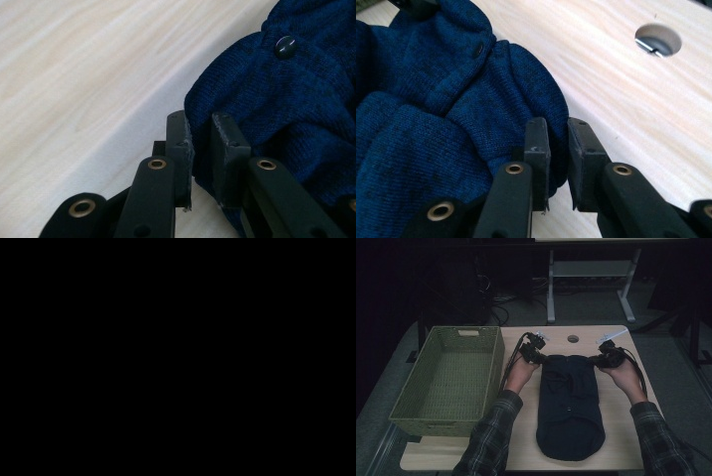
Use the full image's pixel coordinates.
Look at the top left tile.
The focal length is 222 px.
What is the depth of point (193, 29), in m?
0.221
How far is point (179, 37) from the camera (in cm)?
21.7
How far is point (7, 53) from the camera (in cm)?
20.4
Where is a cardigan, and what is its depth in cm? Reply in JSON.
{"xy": [293, 95], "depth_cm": 10.6}
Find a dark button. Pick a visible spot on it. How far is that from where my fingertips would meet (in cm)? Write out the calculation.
Where the fingertips would meet: pixel (197, 130), depth: about 11.4 cm
Dark button: pixel (286, 47), depth: about 11.2 cm
Forward = object depth - fingertip depth = 11.2 - 11.4 = -0.2 cm
Right of the fingertips: about 4.5 cm
Down from the fingertips: about -4.2 cm
Total distance = sqrt(forward^2 + right^2 + down^2) = sqrt((-0.2)^2 + 4.5^2 + (-4.2)^2) = 6.2 cm
